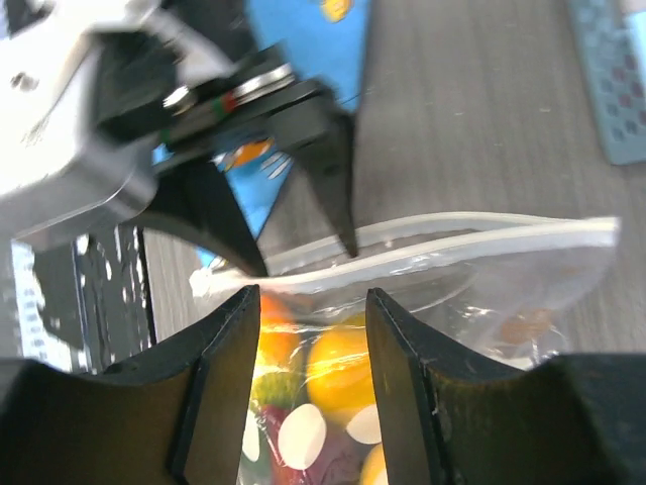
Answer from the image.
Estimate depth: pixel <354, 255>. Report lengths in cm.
Pixel <354, 255> sits about 23 centimetres away.
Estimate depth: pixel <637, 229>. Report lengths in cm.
Pixel <637, 229> sits about 24 centimetres away.
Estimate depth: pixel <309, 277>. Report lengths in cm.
Pixel <309, 277> sits about 21 centimetres away.
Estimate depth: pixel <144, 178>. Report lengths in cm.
Pixel <144, 178> sits about 9 centimetres away.
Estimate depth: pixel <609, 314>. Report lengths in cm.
Pixel <609, 314> sits about 24 centimetres away.
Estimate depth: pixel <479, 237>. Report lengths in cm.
Pixel <479, 237> sits about 18 centimetres away.
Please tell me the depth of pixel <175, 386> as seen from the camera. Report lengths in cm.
Roughly 6 centimetres.
